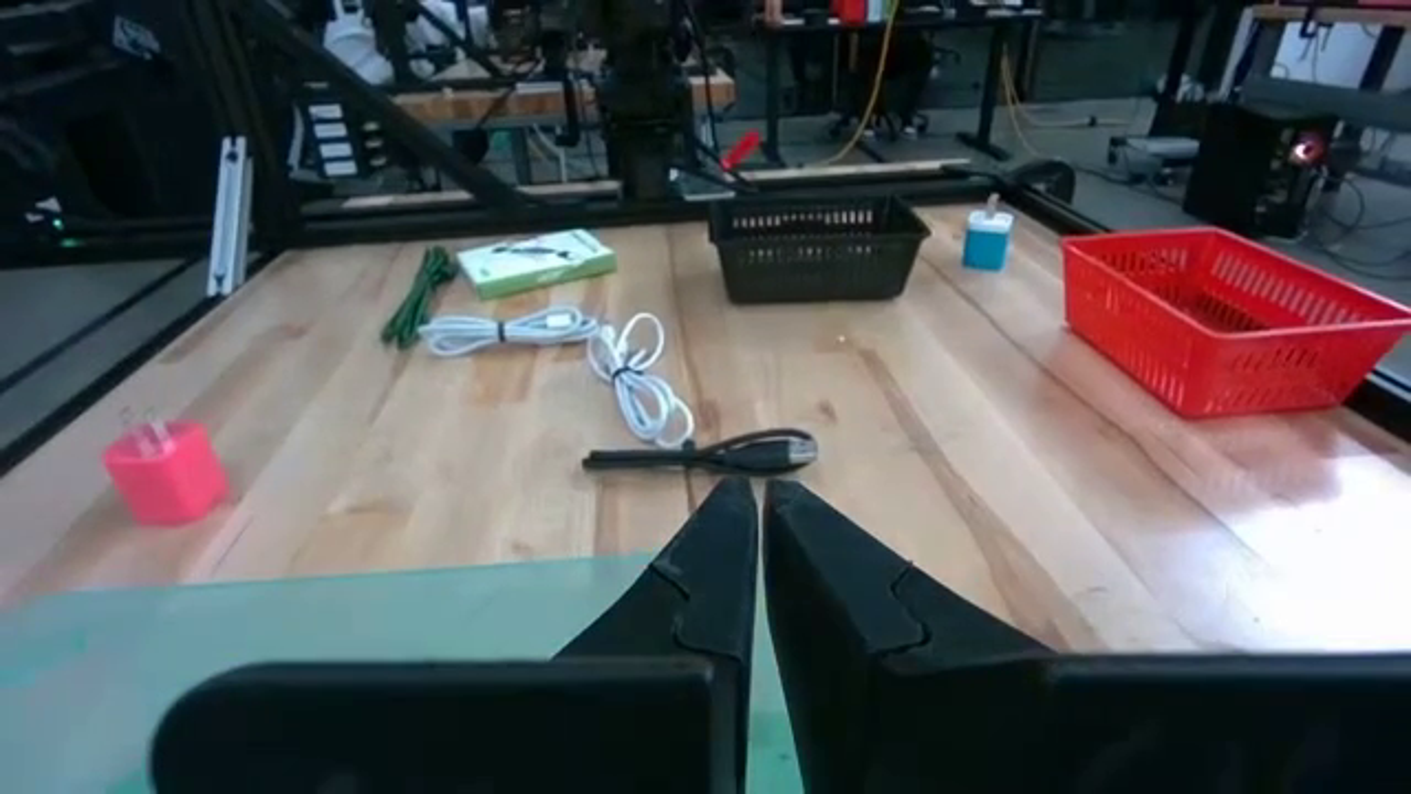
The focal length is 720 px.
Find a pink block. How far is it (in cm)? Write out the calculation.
Position in the image: (168, 481)
Opposite edges: (149, 434), (187, 520)
Span in the image = √((187 − 149)² + (520 − 434)²) = 94 px
True span ≈ 4.4 cm
Depth = focal length × true span ÷ span in the image = 720 × 4.4 ÷ 94 = 33.7 cm
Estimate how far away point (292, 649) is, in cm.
27.2
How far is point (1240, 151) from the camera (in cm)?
293.1
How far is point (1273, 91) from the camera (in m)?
2.973
